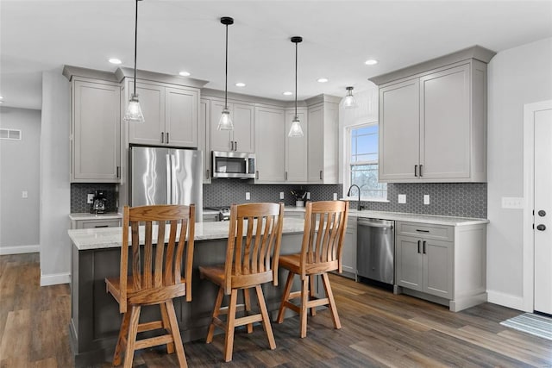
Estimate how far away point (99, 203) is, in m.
4.69
